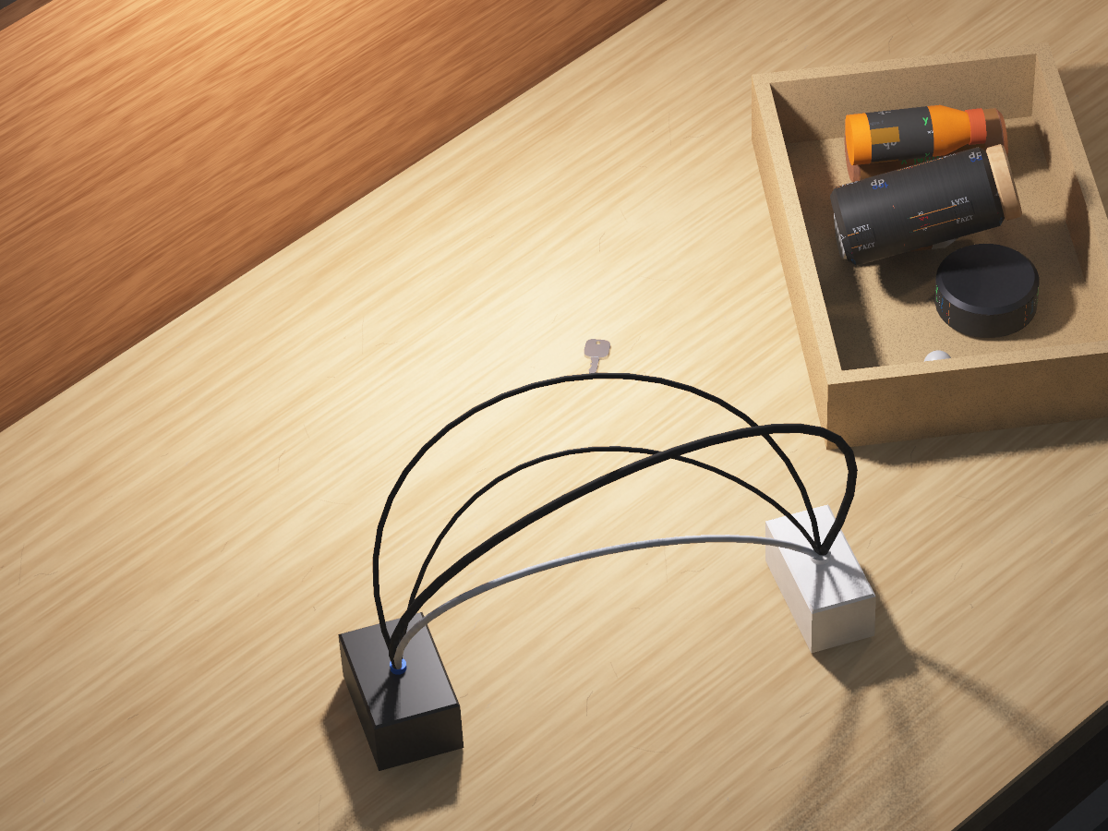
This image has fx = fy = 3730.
depth from camera for the jar at pixel (925, 204)
Report lengths in m. Roughly is fine. Reply in plain English. Answer: It's roughly 3.0 m from the lens.
What's the distance from my viewpoint to the bottle at pixel (911, 133), in m? Roughly is fine. Reply in plain English. Answer: 3.1 m, roughly.
Compare the real-world size of the bottle at pixel (911, 133) and the jar at pixel (925, 204). Which is larger? Reply in plain English. Answer: Looks like the jar.
